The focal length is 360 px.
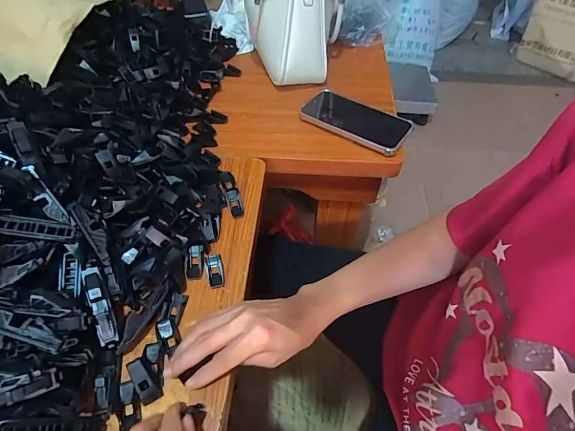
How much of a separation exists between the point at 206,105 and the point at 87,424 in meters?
0.47

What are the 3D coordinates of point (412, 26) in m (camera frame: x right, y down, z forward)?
(0.507, -0.767, 1.443)

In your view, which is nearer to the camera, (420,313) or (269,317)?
(269,317)

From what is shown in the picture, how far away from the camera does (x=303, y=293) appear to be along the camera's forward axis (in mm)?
371

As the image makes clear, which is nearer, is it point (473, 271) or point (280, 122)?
point (473, 271)

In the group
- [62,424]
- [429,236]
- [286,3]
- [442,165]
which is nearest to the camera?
[62,424]

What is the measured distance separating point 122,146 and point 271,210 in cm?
65.4

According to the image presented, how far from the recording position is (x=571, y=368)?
0.21 meters

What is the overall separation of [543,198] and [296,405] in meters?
0.66

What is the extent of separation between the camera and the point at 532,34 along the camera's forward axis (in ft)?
5.21

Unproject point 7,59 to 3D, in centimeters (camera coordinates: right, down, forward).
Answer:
(-39.1, -21.8, 49.6)

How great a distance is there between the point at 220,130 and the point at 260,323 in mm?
343

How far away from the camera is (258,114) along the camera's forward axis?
23.10 inches

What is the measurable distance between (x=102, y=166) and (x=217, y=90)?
26.5cm

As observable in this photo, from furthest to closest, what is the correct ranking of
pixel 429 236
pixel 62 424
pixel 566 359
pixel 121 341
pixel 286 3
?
pixel 286 3 → pixel 429 236 → pixel 121 341 → pixel 62 424 → pixel 566 359

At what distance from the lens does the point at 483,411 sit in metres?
0.30

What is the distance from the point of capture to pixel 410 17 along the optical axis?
4.698 feet

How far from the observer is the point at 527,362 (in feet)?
0.78

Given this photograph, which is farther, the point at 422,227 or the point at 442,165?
the point at 442,165

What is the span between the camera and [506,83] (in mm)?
1595

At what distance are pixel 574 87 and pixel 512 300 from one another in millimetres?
1784

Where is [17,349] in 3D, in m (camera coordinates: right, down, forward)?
(-0.210, 0.104, 0.276)

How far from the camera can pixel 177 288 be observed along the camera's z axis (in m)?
0.39
